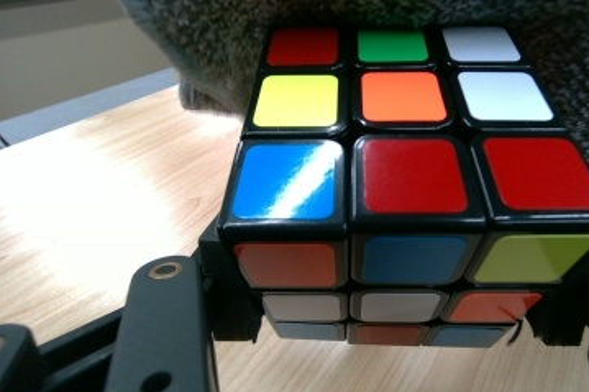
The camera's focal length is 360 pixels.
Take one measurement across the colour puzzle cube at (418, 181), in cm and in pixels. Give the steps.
Physical size ≈ 8.0 cm
Opposite edges: (418, 30), (418, 345)
Size in the image = 345 - 30 = 315 px
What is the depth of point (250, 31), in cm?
9.6
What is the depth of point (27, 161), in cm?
34.4
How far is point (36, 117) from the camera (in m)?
1.263
